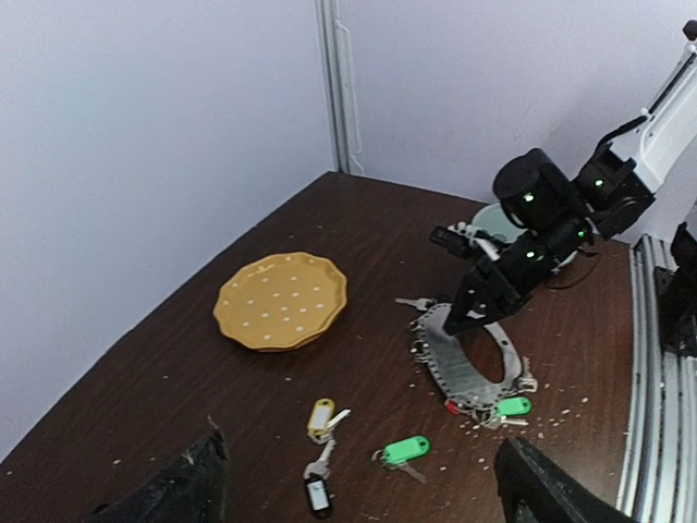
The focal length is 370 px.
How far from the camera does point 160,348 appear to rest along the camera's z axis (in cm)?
48.2

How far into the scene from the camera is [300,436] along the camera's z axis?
0.37 metres

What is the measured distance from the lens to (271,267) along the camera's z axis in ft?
1.91

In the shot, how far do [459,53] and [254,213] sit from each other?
51.4 centimetres

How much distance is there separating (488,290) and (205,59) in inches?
21.50

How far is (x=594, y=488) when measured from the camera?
0.28 metres

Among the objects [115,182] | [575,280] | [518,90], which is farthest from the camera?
[518,90]

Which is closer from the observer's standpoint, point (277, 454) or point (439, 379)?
point (277, 454)

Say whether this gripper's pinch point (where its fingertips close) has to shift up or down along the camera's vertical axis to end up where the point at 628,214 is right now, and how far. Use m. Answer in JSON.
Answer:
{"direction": "up", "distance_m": 0.111}

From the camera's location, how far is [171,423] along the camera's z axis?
15.22 inches

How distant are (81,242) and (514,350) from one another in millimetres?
605

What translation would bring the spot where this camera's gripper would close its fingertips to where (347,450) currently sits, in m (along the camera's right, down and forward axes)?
(-0.013, 0.137, 0.265)

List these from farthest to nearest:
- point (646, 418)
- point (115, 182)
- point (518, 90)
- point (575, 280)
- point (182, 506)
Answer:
1. point (518, 90)
2. point (575, 280)
3. point (115, 182)
4. point (646, 418)
5. point (182, 506)

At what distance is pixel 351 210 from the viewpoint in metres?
0.72

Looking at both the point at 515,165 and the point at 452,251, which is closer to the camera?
the point at 515,165

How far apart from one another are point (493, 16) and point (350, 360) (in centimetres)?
63.2

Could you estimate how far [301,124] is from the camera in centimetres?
74.8

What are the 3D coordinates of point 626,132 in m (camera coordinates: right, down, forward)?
(0.283, -0.148, 0.298)

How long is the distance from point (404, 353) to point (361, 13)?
68.0 centimetres

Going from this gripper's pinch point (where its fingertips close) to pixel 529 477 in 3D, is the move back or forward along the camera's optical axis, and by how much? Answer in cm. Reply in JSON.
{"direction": "back", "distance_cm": 2.4}

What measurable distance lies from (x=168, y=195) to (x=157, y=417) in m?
0.34

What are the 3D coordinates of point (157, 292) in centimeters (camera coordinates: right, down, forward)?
(-33.7, 3.4, 54.9)

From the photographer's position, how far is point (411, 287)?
1.781 ft

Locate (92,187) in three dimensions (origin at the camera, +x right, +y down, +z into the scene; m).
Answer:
(-0.369, -0.116, 0.405)

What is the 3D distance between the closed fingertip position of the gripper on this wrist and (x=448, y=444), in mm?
305

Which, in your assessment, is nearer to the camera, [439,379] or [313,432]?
[313,432]

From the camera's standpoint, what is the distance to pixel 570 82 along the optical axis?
52.4 cm
